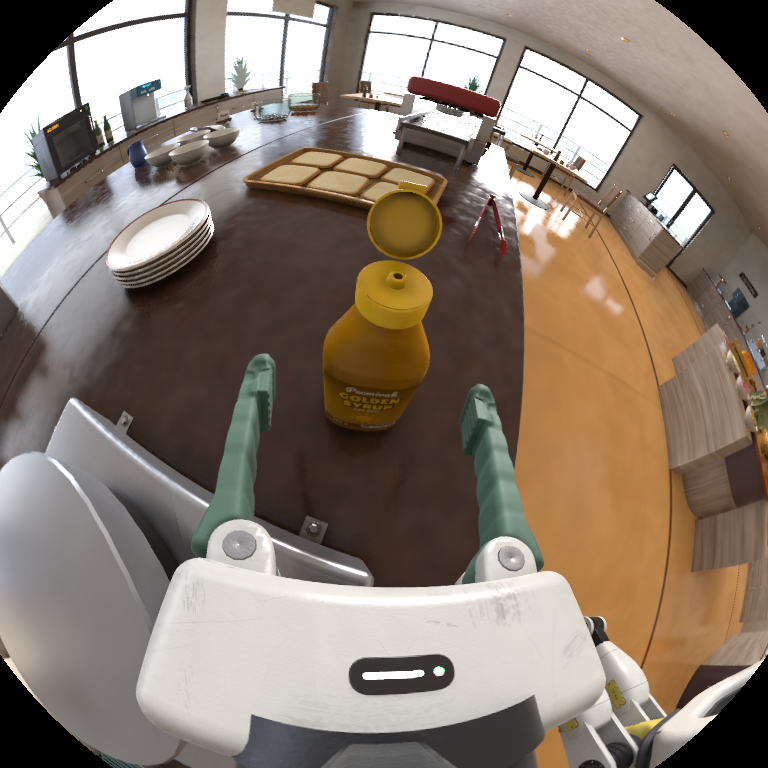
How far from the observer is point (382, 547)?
0.221 metres

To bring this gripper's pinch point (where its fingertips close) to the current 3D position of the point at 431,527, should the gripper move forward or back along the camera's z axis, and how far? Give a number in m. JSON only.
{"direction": "forward", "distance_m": 0.059}

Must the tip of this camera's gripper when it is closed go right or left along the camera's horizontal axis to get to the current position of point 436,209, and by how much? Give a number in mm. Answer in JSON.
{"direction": "right", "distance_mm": 34}

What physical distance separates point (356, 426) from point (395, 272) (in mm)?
157

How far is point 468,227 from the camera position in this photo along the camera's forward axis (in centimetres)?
48.8

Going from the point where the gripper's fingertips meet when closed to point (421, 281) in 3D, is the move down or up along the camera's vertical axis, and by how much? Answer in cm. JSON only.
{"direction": "up", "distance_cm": 5.7}

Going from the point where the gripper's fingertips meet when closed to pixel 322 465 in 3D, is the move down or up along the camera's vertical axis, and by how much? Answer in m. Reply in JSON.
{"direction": "down", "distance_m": 0.069}

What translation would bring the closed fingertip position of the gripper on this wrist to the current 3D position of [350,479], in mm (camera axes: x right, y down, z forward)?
(-23, 82, 69)

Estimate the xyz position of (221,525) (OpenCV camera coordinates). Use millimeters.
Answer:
(-44, 38, 61)

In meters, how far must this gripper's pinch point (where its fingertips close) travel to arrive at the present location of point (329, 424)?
0.105

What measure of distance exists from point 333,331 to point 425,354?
0.058m

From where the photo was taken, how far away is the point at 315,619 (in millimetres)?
39

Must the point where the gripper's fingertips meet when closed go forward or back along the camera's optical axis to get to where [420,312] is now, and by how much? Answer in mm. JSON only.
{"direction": "back", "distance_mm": 46}

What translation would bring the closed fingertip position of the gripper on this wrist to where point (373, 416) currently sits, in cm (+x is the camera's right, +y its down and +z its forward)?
(-0.1, 2.2, 5.2)

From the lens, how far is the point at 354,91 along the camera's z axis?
3752mm

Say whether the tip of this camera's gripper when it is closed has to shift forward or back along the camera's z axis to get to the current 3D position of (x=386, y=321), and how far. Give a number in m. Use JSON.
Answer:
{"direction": "back", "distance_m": 0.046}

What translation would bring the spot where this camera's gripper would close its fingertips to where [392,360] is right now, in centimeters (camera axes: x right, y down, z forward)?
(1.2, -1.8, -1.4)

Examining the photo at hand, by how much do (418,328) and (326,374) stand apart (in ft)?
0.233

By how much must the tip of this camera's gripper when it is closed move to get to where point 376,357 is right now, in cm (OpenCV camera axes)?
(0.3, -2.0, -1.6)

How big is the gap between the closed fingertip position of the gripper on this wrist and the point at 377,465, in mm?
106
